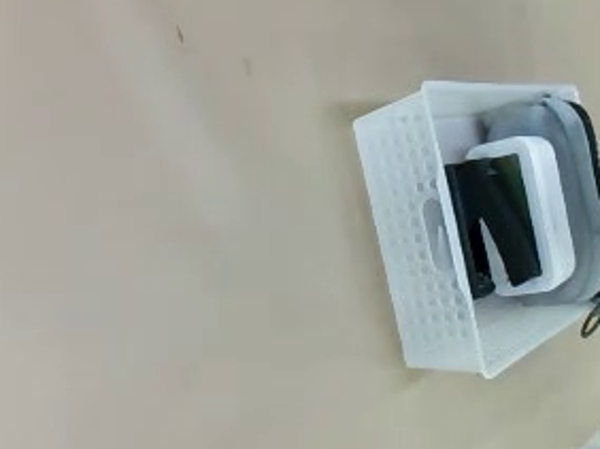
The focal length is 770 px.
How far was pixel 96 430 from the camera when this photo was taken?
0.38 metres

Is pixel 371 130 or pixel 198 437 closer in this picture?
pixel 198 437

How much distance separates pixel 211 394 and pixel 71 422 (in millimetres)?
94

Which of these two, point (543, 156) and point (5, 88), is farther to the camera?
point (543, 156)

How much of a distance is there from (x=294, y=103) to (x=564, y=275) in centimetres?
29.0

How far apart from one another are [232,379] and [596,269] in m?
0.37

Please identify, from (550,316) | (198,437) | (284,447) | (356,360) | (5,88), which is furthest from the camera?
(550,316)

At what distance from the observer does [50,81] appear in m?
0.40

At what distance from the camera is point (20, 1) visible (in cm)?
39.0

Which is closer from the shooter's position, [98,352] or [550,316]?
[98,352]

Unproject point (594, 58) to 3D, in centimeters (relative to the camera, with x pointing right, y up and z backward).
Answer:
(39.9, 23.4, -98.7)

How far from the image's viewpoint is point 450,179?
651 millimetres

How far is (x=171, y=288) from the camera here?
0.43m

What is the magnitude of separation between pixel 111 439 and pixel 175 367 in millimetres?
58

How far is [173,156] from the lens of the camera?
449 mm

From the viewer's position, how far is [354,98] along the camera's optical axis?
1.913 feet

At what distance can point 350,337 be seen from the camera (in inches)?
21.02

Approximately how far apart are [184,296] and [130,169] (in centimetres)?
7.9

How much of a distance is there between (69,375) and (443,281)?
27.2cm

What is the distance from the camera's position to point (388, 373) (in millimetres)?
555

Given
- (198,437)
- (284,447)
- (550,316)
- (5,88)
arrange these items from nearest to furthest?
(5,88)
(198,437)
(284,447)
(550,316)

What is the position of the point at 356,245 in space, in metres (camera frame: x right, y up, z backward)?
(0.040, -0.015, -0.554)

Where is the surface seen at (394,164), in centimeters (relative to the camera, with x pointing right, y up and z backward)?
(6.8, 4.4, -55.2)
